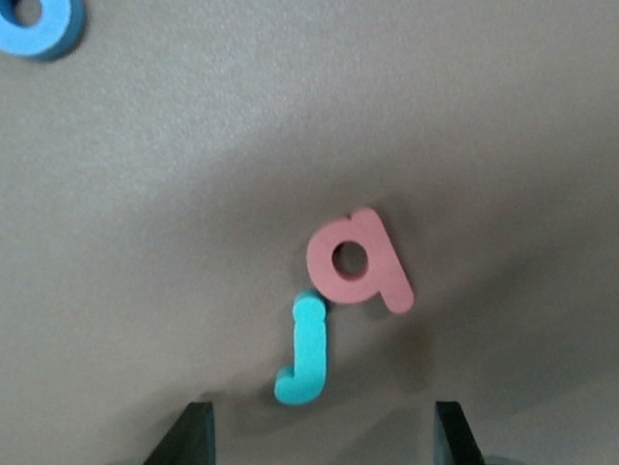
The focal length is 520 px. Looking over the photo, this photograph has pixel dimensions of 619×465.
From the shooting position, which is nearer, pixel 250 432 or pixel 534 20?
pixel 534 20

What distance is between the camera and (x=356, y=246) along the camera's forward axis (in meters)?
0.154

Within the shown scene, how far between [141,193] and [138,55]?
0.125 feet

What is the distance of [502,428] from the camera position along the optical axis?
163mm

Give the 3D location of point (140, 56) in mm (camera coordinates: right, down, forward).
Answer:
(-46, -49, 146)

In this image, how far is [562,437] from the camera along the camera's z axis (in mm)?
163

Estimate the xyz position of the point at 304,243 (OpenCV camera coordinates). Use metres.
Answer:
(-0.001, 0.003, 0.154)

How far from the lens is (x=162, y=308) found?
157 mm

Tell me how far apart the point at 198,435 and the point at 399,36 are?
0.412 ft

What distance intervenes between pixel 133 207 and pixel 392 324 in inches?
3.31

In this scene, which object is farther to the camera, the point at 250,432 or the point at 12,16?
the point at 250,432

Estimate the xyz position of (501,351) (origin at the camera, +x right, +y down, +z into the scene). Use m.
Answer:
(0.061, 0.038, 0.159)

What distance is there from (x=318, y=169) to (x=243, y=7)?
0.049 meters

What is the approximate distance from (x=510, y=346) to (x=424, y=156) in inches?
2.62

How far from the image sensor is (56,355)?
15.9 cm

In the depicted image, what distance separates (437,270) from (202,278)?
0.231 feet

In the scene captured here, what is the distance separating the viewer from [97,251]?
6.08 inches

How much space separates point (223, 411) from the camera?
0.162 metres

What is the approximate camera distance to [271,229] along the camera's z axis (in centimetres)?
15.3

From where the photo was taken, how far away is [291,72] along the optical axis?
0.146 metres
